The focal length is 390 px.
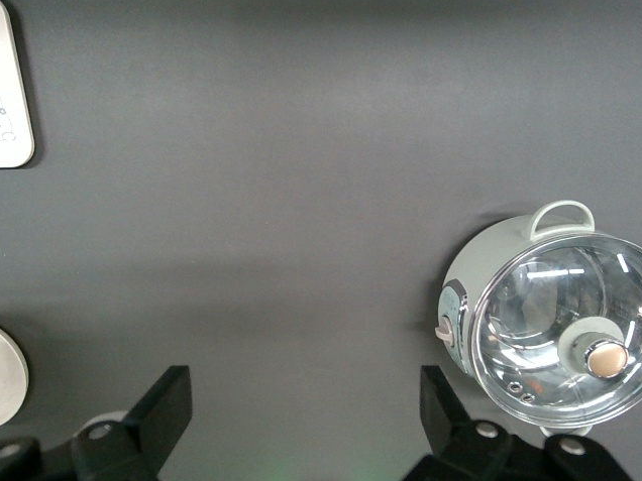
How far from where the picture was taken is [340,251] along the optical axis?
0.557m

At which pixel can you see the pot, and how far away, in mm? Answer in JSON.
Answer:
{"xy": [547, 327], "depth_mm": 548}

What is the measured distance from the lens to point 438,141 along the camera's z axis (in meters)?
0.521

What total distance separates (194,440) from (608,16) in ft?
2.761

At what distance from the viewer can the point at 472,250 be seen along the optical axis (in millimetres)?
517

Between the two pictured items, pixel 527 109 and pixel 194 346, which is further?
pixel 194 346

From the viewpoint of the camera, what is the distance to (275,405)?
0.614 meters

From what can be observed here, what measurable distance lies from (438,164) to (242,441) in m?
0.526

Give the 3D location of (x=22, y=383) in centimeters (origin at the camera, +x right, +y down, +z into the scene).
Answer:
(-45.3, 21.8, 59.0)

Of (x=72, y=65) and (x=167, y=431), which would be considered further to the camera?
(x=72, y=65)

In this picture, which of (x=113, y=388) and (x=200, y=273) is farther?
(x=113, y=388)

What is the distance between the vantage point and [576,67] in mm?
497

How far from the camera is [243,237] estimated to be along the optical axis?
55.5cm

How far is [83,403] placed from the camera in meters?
0.622

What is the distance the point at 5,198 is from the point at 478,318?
65.3 centimetres

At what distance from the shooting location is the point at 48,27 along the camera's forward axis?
0.500 m

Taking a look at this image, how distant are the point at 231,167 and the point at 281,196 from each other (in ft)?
0.253

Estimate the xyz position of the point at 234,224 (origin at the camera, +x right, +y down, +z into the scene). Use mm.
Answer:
(-121, -23, 551)
